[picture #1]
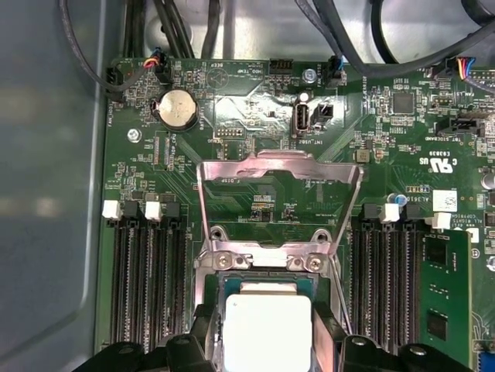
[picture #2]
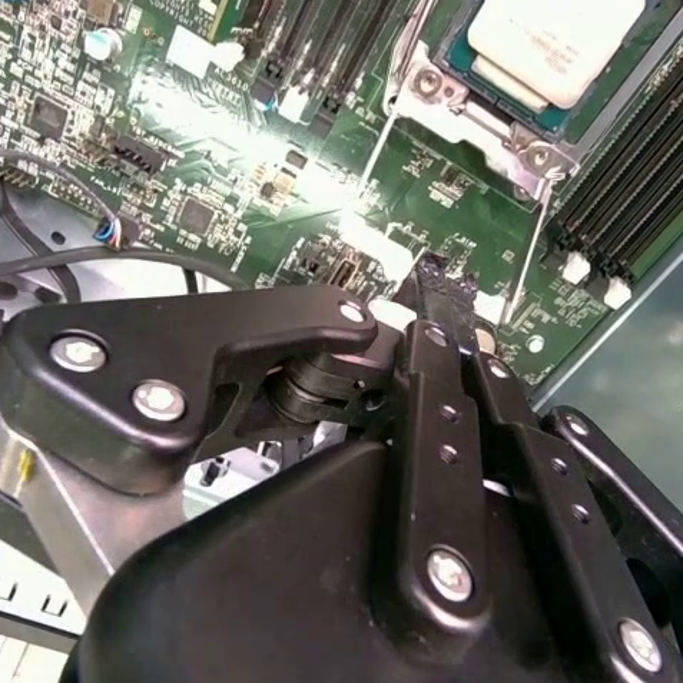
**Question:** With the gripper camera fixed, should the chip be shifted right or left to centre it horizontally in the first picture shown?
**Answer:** left

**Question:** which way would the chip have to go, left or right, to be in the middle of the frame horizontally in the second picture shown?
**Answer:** right

